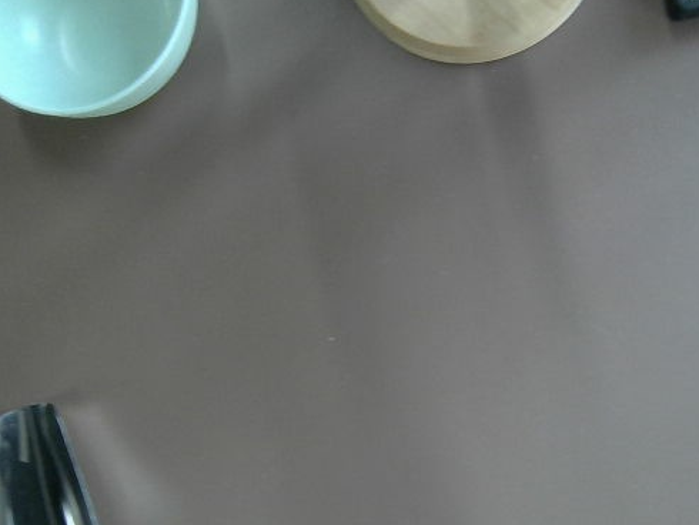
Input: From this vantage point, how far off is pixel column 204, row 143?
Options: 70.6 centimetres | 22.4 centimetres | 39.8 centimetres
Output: 39.8 centimetres
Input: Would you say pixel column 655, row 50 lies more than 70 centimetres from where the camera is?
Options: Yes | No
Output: No
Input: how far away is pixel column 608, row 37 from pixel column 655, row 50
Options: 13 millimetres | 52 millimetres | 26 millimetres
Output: 26 millimetres
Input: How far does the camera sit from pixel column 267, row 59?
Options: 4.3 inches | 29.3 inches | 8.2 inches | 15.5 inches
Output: 15.5 inches
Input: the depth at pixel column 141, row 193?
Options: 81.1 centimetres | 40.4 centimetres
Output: 40.4 centimetres
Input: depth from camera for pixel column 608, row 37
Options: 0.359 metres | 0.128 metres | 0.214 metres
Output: 0.359 metres
